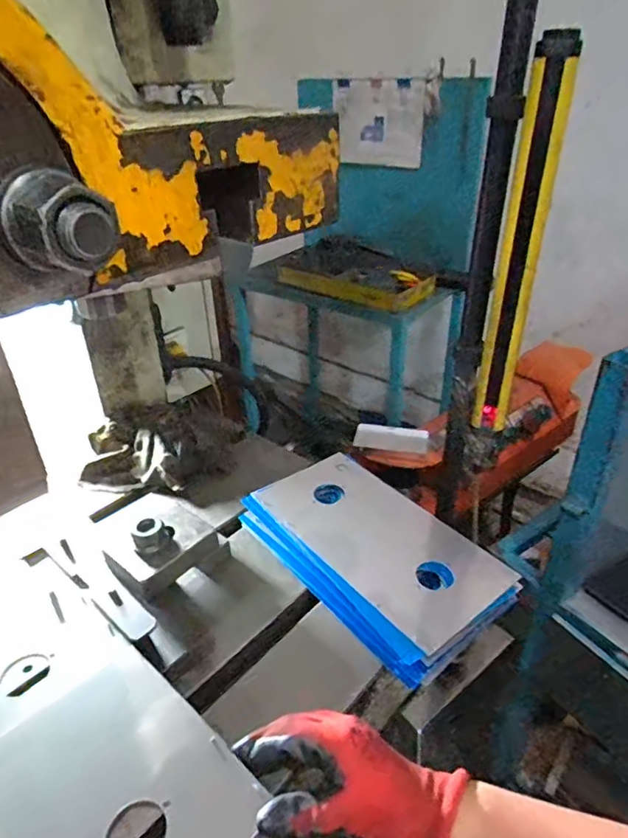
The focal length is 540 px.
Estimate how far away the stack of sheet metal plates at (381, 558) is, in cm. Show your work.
Edges: (299, 471), (470, 640)
Actual span ≈ 28.0 cm
Span in the image = √((470 - 299)² + (640 - 471)²) = 240 px
Distance from the camera = focal length × actual span / span in the image = 540 × 28.0 / 240 = 63.0 cm
